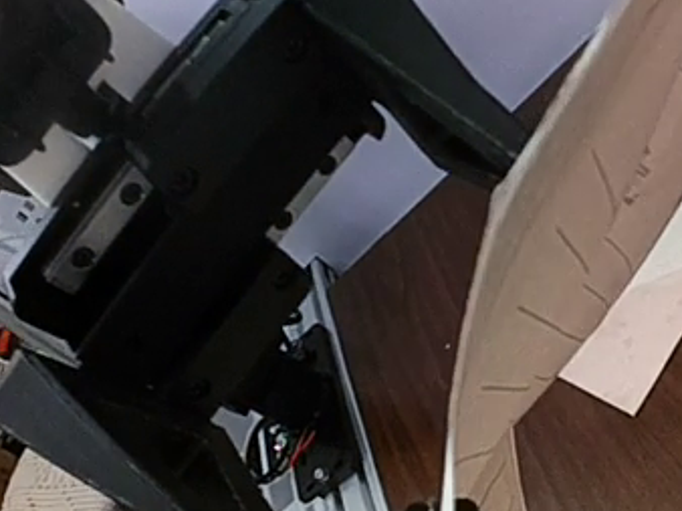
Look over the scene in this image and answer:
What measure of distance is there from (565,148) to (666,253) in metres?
0.375

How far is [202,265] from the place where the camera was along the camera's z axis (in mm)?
172

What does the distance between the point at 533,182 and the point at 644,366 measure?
0.347 meters

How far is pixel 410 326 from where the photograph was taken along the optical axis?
61.0cm

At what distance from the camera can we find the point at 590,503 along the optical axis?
1.246ft

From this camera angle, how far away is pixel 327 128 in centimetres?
17.9

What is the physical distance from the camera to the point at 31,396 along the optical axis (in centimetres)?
13.4

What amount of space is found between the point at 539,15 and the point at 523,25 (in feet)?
0.071

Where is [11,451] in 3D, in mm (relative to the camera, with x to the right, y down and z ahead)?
(-1580, 959, 2953)

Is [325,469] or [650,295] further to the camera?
[325,469]

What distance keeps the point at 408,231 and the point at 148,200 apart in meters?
0.554

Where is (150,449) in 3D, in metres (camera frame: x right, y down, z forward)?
(-0.044, 0.045, 0.150)

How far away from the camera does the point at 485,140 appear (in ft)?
0.405

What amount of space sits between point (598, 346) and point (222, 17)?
369 mm

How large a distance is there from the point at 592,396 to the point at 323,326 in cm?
33.5

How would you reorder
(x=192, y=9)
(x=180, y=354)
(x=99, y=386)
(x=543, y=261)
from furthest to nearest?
(x=192, y=9), (x=180, y=354), (x=99, y=386), (x=543, y=261)

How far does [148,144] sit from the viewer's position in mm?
148

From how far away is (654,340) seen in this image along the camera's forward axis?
40.7 cm

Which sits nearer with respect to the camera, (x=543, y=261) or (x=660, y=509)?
(x=543, y=261)

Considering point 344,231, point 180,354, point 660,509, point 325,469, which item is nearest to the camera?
point 180,354

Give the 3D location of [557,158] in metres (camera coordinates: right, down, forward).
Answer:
(0.035, -0.015, 0.106)

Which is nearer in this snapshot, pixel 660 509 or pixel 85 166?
pixel 85 166

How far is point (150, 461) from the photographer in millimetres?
137
